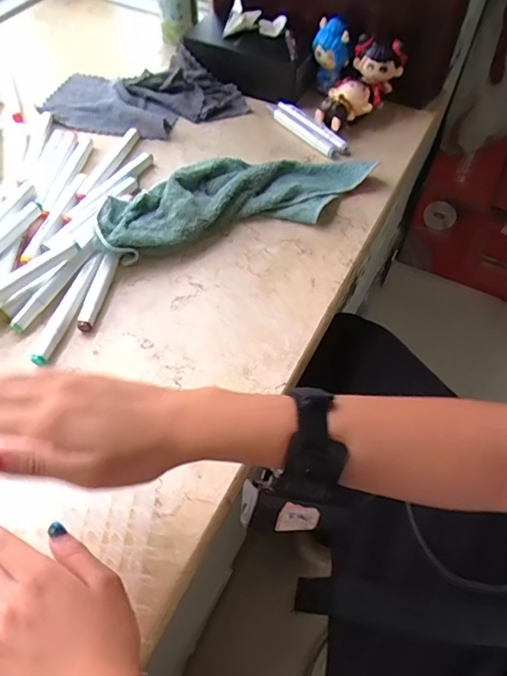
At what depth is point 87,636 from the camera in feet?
0.917

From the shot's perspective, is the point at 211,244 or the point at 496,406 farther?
the point at 211,244

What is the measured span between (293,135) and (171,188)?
226 mm

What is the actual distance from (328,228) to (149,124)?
0.972 feet

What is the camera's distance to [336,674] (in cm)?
40.9

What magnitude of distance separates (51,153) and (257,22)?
354mm

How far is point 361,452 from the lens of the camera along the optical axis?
12.25 inches

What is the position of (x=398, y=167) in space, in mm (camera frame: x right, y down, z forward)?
(199, -234, 676)

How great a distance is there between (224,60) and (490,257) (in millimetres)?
836

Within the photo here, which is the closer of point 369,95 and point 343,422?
point 343,422

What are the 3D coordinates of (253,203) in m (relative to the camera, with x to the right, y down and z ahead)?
(0.000, -0.161, 0.593)

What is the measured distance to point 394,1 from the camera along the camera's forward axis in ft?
2.821

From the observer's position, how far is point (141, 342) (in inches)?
19.60

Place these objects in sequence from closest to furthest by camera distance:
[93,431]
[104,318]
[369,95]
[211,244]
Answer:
[93,431], [104,318], [211,244], [369,95]

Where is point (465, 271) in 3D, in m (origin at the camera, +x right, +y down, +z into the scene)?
(0.551, -0.172, 1.281)

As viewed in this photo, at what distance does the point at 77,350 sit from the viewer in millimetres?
486

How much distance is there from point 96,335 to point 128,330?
3.1cm

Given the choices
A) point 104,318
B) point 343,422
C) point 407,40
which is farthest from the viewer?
point 407,40

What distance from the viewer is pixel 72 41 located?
858mm

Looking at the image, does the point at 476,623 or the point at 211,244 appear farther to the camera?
the point at 211,244

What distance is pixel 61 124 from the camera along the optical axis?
2.269 feet

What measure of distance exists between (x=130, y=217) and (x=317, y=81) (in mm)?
395

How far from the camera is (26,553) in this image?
313 mm
